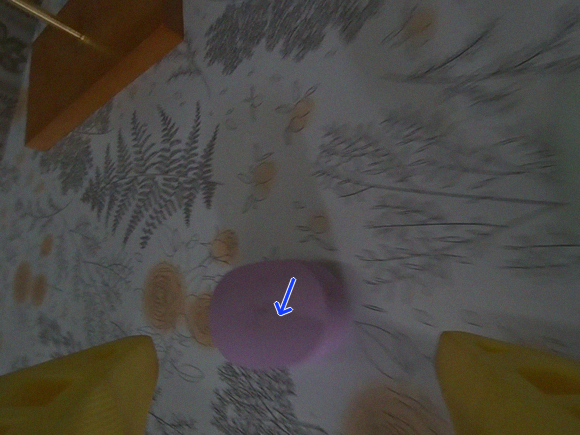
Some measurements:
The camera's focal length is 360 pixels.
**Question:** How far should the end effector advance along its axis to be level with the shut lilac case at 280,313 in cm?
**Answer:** Approx. 3.3 centimetres.

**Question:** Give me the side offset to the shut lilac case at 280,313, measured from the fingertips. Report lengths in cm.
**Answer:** Left: 0.5 centimetres.

